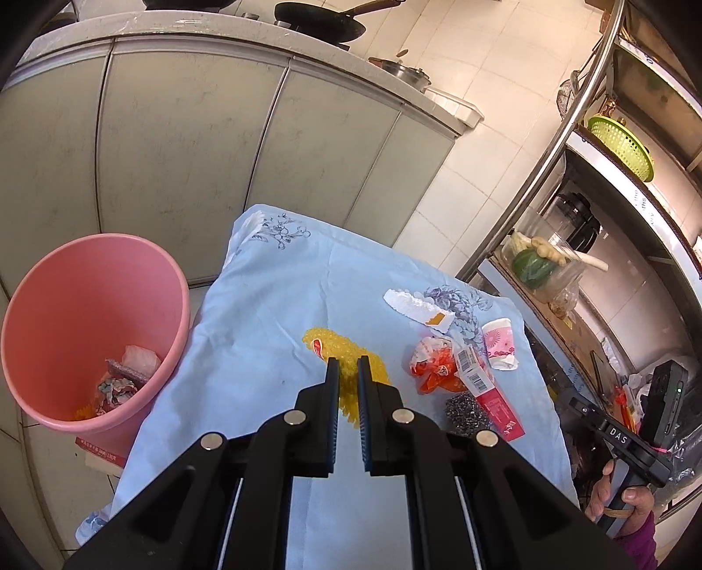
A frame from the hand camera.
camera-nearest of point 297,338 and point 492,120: point 297,338
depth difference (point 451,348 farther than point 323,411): 0.183 m
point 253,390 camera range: 0.197 m
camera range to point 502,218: 0.535 m
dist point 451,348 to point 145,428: 0.285 m
